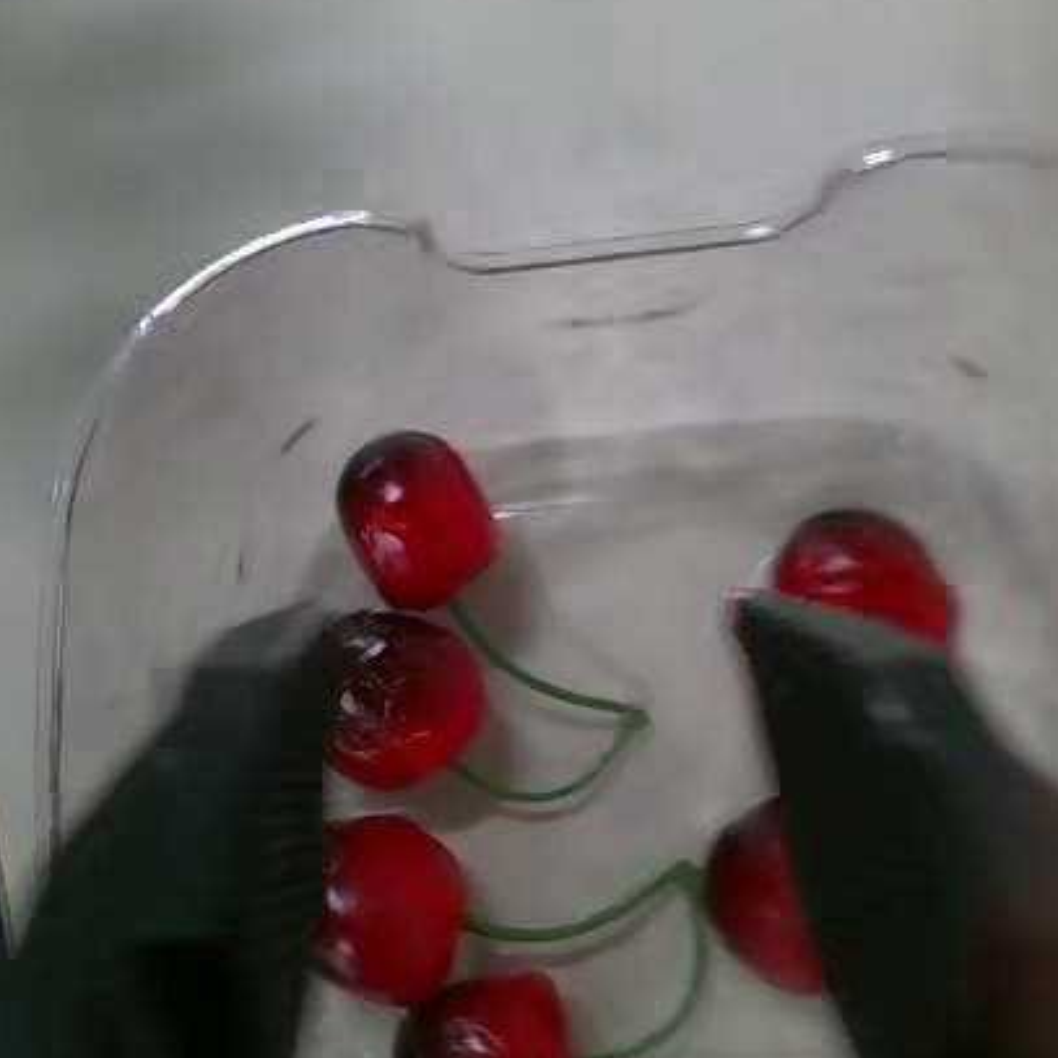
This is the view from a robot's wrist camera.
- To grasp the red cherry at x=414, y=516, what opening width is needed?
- 2.4 cm
